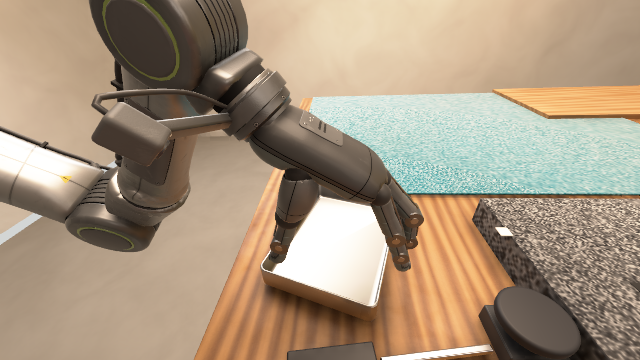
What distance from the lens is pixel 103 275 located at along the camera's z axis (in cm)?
122.7

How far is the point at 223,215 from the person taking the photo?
1.57 m

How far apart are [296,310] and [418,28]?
237.7 centimetres

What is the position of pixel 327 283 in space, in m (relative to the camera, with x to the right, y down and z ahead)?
(0.010, 0.144, 0.342)

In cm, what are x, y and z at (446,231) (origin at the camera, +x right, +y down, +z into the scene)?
(21.6, 8.8, 41.9)

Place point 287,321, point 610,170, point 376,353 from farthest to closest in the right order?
point 610,170 > point 287,321 > point 376,353

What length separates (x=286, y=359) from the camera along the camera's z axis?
270 mm

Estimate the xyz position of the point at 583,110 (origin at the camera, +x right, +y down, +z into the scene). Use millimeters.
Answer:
(882, -233, 821)

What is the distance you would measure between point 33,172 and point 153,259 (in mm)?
1201

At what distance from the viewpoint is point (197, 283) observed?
1.17 metres

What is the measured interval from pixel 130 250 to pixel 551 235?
613mm

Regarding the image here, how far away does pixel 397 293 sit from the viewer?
0.33 m

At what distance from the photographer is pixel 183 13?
138 mm

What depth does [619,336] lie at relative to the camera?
232 mm

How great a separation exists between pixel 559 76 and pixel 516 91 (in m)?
1.78

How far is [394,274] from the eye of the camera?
353 mm

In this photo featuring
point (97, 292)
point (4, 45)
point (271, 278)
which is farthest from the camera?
point (4, 45)

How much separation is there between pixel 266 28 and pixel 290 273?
227.9 cm

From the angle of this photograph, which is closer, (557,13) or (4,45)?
(4,45)

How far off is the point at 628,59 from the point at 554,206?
297.6cm

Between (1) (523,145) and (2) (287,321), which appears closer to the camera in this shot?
(2) (287,321)

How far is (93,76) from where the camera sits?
6.833 ft
